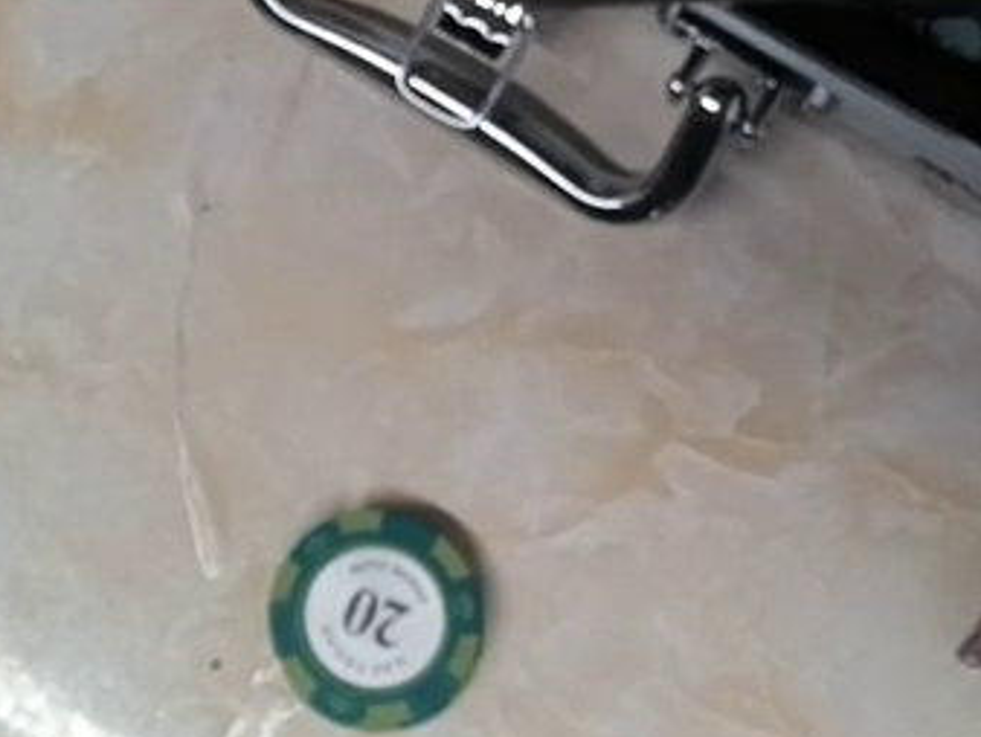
breadth of the green chip (mm) ... 40
the green chip depth from viewpoint (mm) ... 267
